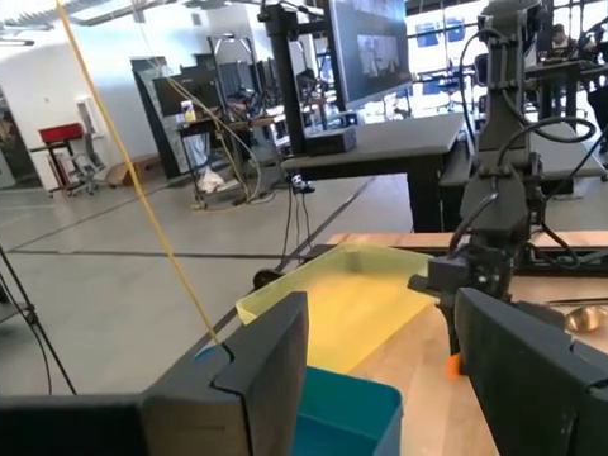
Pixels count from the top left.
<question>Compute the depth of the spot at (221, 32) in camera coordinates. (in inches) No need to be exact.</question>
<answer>218 in</answer>
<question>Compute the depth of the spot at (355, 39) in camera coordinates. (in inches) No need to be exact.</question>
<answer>39 in</answer>
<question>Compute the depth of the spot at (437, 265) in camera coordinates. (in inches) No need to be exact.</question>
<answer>17 in</answer>
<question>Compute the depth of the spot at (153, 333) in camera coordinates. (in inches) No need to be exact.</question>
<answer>94 in</answer>
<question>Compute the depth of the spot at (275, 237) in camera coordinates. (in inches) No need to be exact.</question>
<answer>134 in</answer>
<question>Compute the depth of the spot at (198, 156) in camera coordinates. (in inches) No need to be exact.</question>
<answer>201 in</answer>
